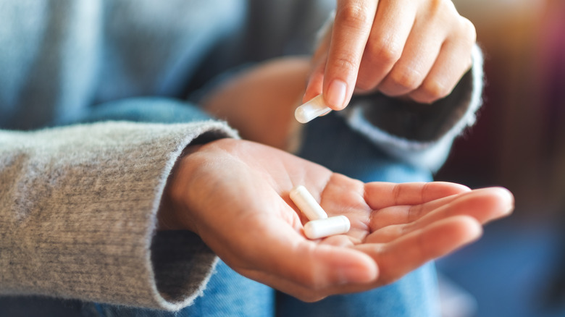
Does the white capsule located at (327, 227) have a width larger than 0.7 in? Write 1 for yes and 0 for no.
0
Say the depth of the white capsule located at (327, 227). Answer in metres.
0.274 m.
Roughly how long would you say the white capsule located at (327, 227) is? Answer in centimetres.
2.0 cm.
